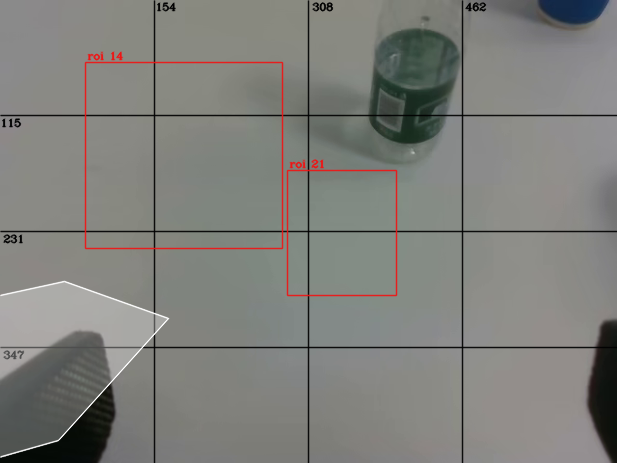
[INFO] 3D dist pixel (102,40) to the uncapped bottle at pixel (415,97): 11.7 inches
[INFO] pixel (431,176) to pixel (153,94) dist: 9.2 inches
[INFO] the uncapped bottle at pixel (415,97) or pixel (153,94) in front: the uncapped bottle at pixel (415,97)
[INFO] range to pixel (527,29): 21.2 inches
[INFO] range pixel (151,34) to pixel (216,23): 2.3 inches
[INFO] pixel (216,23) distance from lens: 21.2 inches
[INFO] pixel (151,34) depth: 20.7 inches
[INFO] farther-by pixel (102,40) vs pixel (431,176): 3.4 inches
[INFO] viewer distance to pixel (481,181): 16.9 inches
